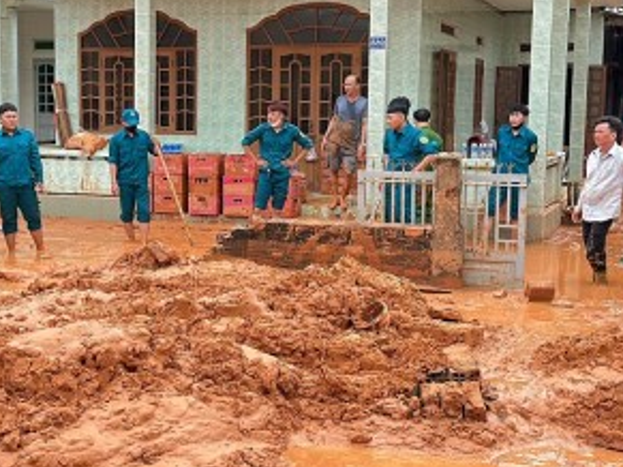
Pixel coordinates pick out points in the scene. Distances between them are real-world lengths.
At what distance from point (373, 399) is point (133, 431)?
4.45 ft

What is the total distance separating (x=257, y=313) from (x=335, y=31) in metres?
8.37

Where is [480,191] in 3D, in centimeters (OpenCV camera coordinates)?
(152, -38, 912)

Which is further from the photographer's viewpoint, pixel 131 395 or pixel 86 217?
pixel 86 217

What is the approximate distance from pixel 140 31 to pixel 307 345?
335 inches

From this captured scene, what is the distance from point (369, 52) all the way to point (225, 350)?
7.81m

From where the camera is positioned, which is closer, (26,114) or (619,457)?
(619,457)

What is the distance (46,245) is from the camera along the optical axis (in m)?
11.3

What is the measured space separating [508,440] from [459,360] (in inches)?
37.1

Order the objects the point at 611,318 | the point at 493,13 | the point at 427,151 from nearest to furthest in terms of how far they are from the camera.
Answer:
the point at 611,318
the point at 427,151
the point at 493,13

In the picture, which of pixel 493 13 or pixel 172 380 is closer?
pixel 172 380

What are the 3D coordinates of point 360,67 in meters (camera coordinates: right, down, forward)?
(0.68, -2.32, 13.87)

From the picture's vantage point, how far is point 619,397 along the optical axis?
529cm

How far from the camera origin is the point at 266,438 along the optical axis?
15.5ft

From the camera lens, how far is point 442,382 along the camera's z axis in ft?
17.1

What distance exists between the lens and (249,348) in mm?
5545

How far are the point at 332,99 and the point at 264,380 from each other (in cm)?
936

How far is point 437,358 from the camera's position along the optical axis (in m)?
5.91

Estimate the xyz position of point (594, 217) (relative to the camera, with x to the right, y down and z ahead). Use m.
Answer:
(2.51, -0.15, 9.10)

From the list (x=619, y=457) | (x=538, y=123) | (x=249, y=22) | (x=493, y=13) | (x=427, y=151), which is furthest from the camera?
(x=493, y=13)

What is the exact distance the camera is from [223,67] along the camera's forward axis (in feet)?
47.5

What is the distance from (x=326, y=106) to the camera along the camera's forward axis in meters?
14.1

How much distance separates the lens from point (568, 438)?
16.5ft
